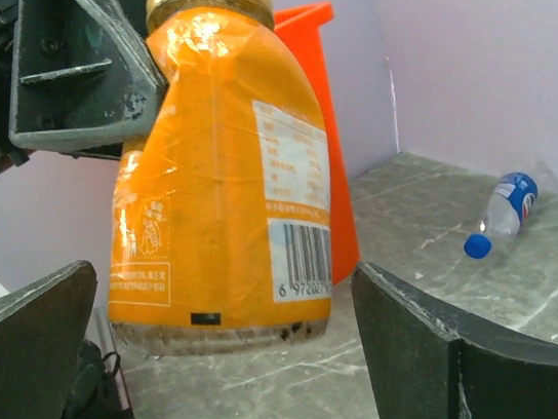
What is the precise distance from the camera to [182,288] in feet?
0.362

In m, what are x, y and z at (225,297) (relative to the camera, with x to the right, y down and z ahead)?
(-0.014, 0.022, 0.110)

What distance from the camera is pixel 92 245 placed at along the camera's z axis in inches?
29.98

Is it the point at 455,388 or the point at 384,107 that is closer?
the point at 455,388

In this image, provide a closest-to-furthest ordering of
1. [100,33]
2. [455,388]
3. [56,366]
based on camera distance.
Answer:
[455,388] → [56,366] → [100,33]

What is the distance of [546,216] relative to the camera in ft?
2.253

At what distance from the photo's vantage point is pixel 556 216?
0.681 meters

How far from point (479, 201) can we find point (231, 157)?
0.733 meters

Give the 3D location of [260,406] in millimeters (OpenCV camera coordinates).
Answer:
(-24, 236, 531)

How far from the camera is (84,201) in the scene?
2.402ft

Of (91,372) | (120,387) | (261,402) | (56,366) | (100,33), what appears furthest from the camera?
(120,387)

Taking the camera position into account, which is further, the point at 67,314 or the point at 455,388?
the point at 67,314

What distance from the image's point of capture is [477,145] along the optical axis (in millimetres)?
834

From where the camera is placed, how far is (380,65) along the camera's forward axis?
94.6 cm

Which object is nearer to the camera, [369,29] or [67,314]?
[67,314]

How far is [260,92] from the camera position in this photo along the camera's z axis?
12.6cm

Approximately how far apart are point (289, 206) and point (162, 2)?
7.6 cm

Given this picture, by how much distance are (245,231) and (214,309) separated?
0.070 feet

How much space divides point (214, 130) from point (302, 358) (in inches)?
20.10

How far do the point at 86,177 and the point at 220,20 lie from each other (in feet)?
2.188

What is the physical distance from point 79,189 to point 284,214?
68.7 cm

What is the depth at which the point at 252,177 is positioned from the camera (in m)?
0.119

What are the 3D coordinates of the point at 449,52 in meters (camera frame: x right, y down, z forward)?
(0.295, -0.272, 0.802)
